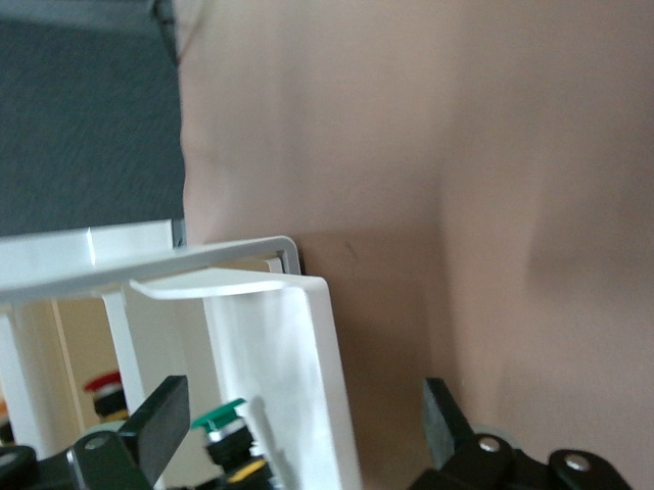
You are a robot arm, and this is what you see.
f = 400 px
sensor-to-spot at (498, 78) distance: 18cm
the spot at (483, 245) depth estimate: 20cm
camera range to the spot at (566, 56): 15cm
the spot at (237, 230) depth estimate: 51cm
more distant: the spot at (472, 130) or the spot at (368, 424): the spot at (368, 424)
